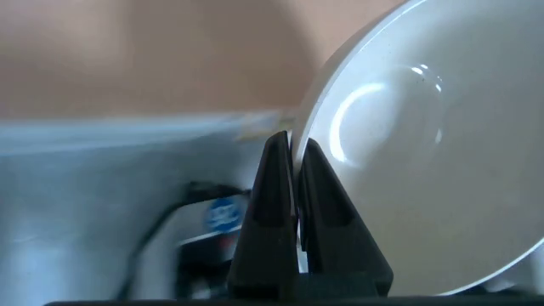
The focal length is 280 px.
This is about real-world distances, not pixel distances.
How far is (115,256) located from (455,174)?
0.93m

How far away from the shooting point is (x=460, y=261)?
16.7 cm

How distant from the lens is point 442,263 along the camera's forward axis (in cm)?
16.9

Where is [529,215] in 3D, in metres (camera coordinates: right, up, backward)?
(0.146, -0.033, -0.154)

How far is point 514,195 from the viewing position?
0.16 metres

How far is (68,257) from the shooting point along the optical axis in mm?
770

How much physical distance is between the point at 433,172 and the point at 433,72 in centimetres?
6.6

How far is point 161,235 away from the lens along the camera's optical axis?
681mm

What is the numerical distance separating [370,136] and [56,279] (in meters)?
0.95

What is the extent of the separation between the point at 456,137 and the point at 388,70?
67 millimetres

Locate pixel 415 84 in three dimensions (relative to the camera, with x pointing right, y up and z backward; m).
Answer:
(0.090, 0.045, -0.171)

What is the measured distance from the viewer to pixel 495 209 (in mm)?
167

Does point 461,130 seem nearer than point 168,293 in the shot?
Yes

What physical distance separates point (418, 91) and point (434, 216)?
0.08 meters

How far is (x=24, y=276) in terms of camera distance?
709mm

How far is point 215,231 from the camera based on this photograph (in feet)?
2.37

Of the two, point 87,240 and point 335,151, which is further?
point 87,240

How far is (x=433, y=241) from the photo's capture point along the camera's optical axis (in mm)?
177

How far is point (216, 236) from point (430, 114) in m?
0.64

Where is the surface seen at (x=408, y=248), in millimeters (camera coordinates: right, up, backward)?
(89, -59, -177)

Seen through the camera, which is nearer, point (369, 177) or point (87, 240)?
point (369, 177)
